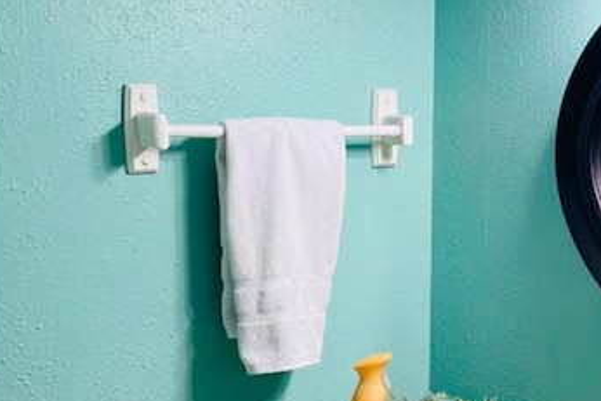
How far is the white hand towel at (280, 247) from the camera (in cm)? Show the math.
Endpoints: (277, 117), (277, 374)
Real span ≈ 36.4 cm
Apparent span = 374 - 117 = 257 px
Focal length ≈ 1130 px
Distance from the camera = focal length · real span / apparent span = 1130 · 36.4 / 257 = 160.0 cm
